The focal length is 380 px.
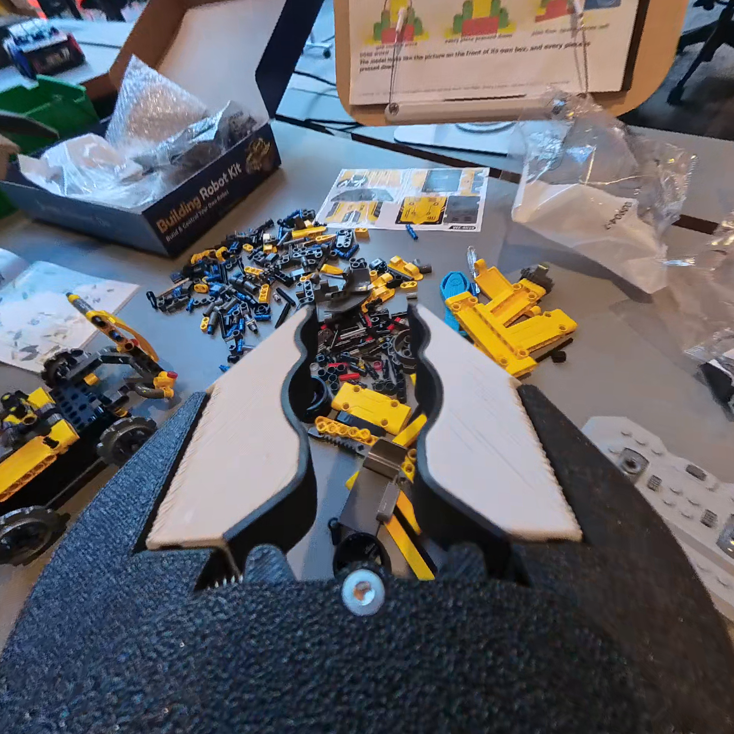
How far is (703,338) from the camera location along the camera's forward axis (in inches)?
10.38

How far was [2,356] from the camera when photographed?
0.383 meters

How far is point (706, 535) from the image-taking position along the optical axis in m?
0.181

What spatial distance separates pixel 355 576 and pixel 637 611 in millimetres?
40

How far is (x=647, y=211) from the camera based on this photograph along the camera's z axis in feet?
0.962

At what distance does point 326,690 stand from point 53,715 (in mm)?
30

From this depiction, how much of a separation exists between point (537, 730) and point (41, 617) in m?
0.064

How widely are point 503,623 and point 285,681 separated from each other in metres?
0.027

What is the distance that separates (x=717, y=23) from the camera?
1.654 metres

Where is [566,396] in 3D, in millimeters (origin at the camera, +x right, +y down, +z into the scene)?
(140, 20, 270)

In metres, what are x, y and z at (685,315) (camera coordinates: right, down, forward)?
(0.224, -0.037, 0.268)

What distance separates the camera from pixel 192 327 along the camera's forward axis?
370 millimetres

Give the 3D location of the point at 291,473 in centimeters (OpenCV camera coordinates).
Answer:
(-1.4, 2.0, 7.4)

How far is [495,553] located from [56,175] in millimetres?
612

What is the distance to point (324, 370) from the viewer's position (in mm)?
308

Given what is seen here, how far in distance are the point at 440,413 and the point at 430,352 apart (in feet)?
0.083

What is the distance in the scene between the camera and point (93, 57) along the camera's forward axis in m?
0.850

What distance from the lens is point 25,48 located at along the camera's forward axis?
2.436 feet
